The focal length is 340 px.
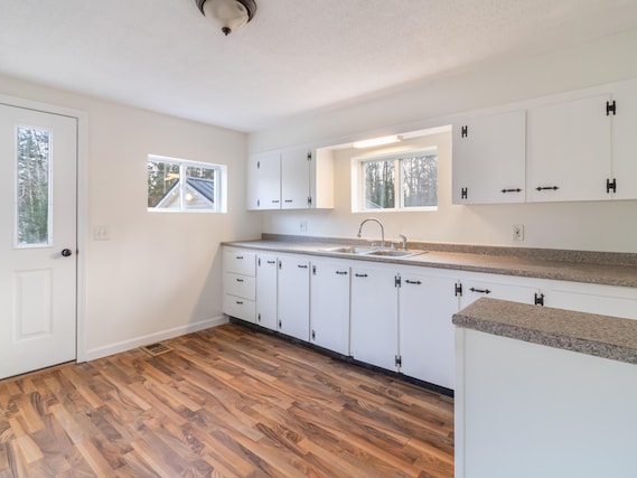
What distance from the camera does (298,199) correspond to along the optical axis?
360 cm

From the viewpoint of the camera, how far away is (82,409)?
7.07 ft

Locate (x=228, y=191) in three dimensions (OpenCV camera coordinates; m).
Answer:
(-1.06, -0.56, 4.00)

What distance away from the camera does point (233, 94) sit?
2.88 m

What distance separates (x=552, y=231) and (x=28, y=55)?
3697 mm

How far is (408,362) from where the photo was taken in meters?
2.46

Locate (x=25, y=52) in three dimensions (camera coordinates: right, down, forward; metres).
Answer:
(-1.87, -1.19, 2.13)

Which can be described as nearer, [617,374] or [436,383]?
[617,374]

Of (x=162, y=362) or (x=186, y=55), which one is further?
(x=162, y=362)

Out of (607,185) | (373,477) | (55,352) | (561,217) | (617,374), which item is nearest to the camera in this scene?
(617,374)

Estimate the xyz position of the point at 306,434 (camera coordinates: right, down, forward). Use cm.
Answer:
(-7, 111, 192)

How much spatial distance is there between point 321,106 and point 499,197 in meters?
1.81

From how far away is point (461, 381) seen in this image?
91cm

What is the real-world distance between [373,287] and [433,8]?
179cm

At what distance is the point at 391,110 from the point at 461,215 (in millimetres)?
1086

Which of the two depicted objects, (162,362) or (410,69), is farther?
(162,362)

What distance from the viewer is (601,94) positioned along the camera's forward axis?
1985mm

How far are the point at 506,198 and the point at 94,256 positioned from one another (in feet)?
10.9

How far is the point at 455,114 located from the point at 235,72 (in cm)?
165

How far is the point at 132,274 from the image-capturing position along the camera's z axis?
320 centimetres

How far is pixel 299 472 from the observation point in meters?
1.63

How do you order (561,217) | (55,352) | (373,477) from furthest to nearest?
(55,352) > (561,217) > (373,477)

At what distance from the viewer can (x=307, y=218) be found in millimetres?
3899
